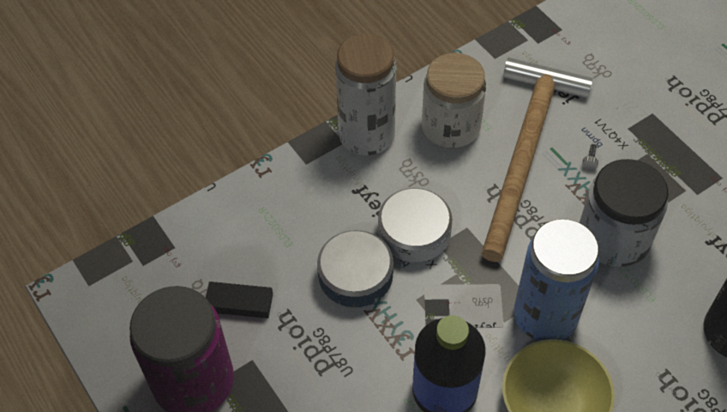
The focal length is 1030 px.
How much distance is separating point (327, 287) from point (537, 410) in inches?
10.21

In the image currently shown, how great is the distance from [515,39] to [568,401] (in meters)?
0.513

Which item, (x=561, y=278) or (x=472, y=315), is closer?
(x=561, y=278)

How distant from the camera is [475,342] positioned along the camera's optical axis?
1.006 m

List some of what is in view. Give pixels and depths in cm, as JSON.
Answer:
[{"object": "can", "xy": [355, 269], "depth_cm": 114.2}, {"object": "jar", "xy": [625, 210], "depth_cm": 109.9}]

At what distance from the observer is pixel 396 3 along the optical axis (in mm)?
2263

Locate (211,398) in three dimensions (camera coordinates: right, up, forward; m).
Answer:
(-0.156, -0.198, 1.061)

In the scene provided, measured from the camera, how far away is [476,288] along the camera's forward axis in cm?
116.5

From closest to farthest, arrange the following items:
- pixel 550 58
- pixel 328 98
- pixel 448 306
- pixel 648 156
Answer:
pixel 448 306 → pixel 648 156 → pixel 550 58 → pixel 328 98

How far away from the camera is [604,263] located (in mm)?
1173

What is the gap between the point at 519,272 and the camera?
1.177 m

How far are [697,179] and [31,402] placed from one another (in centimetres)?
115.9

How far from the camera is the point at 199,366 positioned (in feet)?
3.263

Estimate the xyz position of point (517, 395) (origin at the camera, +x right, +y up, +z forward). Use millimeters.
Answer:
(161, -198, 1085)

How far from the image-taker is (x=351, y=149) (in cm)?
126.2

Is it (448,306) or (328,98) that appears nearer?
(448,306)

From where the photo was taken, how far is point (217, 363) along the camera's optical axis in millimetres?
1024

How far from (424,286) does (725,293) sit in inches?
12.63
